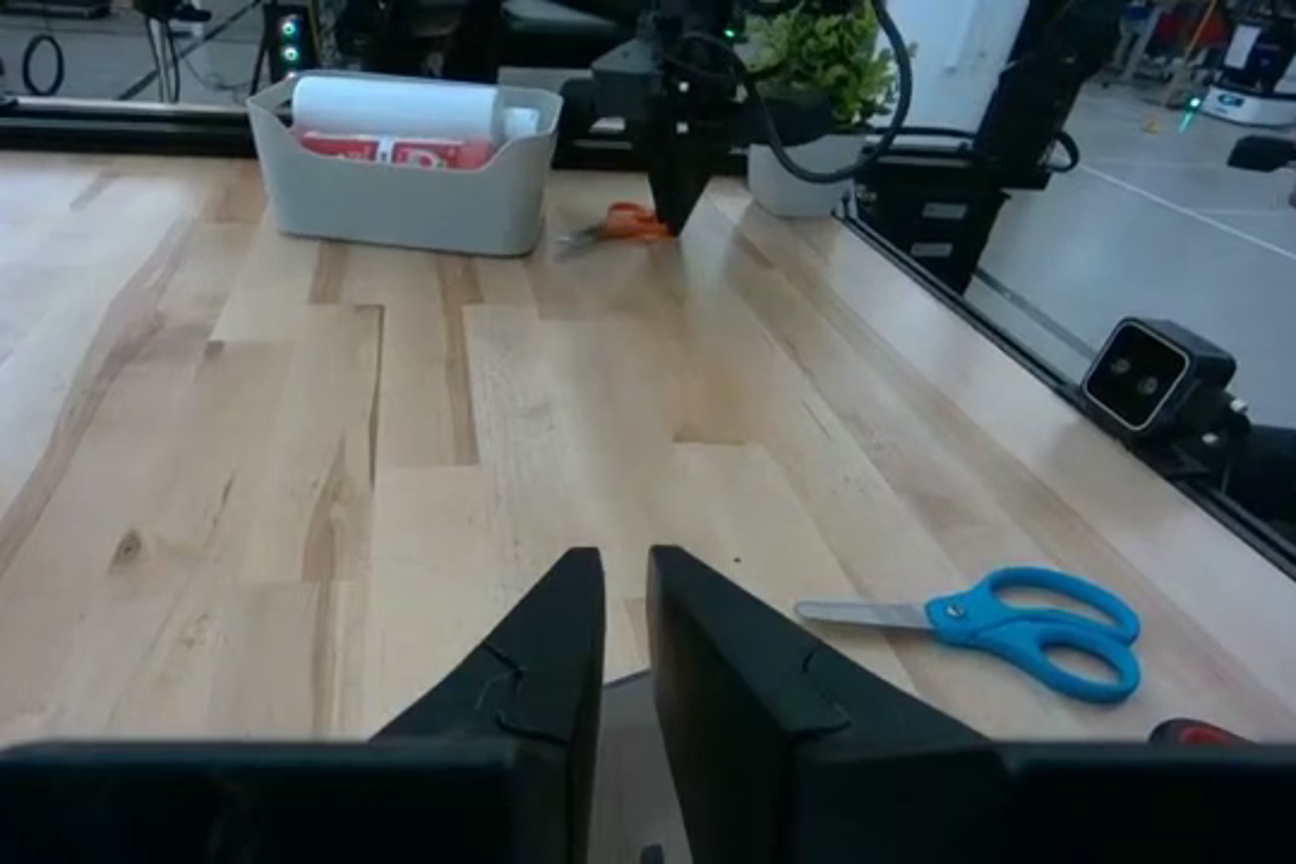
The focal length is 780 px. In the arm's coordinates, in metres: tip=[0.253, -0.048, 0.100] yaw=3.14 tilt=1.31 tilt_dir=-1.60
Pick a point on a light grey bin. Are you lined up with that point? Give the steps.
Light grey bin: pixel (370, 202)
Where the gripper would land if lowered straight down: below the image
Gap right in the image ≈ -0.125 m
Gap up in the image ≈ 0.421 m
Image right, in the arm's axes = (cos(yaw), sin(yaw)) = (cos(3.14), sin(3.14)) = (-1.000, 0.002)
Image up, in the arm's axes = (-sin(yaw), cos(yaw)) = (-0.002, -1.000)
Move = gap right × image right + gap up × image up = -0.125 × (-1.000, 0.002) + 0.421 × (-0.002, -1.000) = (0.124, -0.421) m
New position = tip + move = (0.253, -0.048) + (0.124, -0.421) = (0.377, -0.469) m
Distance to move = √(0.124² + (-0.421)²) = 0.439 m
Lined up (within 0.02 m)? 0.439 ≥ 0.02, so no
